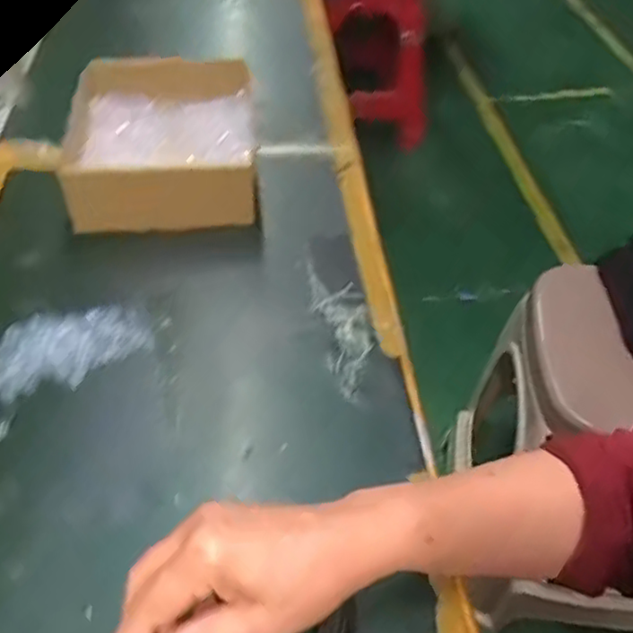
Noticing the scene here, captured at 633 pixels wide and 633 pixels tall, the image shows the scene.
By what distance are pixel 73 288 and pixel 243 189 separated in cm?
17.4

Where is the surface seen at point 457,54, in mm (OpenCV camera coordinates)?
(460, -855, 2191)

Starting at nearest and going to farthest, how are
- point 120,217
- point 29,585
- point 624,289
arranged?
1. point 29,585
2. point 120,217
3. point 624,289

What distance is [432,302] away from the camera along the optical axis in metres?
1.683

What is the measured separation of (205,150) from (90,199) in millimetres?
153

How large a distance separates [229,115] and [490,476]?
516 mm

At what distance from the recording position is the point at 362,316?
572 mm

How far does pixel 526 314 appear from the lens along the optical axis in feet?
2.961

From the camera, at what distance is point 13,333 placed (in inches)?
21.17

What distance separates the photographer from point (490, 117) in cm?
197.8

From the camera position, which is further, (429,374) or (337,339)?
(429,374)

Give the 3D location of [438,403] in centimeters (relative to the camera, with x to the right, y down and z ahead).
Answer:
(31.6, 22.6, 173.8)

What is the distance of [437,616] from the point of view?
401 mm

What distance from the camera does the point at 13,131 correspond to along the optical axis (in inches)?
29.67

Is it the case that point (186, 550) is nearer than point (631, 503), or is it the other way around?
point (186, 550)

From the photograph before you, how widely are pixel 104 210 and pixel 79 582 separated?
1.115 ft

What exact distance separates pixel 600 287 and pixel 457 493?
60.8cm

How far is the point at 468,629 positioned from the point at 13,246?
0.504 meters

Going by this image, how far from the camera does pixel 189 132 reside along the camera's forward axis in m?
0.745

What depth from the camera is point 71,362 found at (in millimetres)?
521

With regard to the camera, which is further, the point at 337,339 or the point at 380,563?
the point at 337,339

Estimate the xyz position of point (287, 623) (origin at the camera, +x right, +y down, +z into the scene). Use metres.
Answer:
(-0.014, 0.147, 0.321)

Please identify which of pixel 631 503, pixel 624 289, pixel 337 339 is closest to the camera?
pixel 631 503
